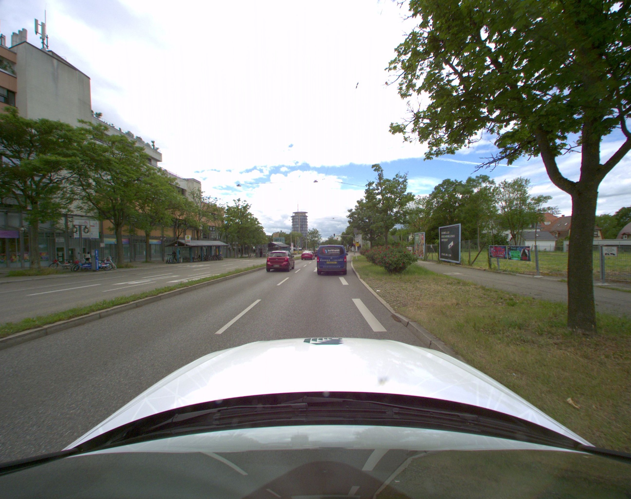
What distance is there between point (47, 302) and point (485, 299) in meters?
13.6

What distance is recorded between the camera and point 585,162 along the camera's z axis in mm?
3631

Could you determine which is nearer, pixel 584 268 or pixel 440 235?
pixel 584 268

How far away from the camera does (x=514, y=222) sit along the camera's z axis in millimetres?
48338

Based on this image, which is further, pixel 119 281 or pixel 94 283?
pixel 119 281

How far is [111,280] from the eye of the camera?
52.3 feet

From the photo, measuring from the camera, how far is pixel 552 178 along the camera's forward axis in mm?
4012

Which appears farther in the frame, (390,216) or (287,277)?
(390,216)

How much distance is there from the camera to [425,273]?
42.2 feet

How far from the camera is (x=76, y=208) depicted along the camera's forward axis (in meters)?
25.1

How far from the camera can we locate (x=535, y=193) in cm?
4112

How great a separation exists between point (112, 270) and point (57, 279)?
21.7 ft

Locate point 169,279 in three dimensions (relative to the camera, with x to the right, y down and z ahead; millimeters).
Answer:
(-9245, 1884, 14466)

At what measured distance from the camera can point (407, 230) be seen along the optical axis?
218 ft

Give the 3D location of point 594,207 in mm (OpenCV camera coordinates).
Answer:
(4116, -599, 3541)

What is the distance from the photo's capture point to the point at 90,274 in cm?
1863

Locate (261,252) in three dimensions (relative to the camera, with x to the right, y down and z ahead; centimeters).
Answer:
(-1597, 105, 6404)

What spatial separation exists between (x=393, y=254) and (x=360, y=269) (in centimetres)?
402

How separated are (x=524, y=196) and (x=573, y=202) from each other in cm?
4992

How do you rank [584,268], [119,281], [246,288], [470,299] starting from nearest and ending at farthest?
[584,268] < [470,299] < [246,288] < [119,281]

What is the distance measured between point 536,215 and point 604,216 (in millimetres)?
65097

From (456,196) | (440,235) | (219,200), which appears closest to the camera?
(440,235)

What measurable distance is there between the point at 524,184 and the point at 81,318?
5757 cm
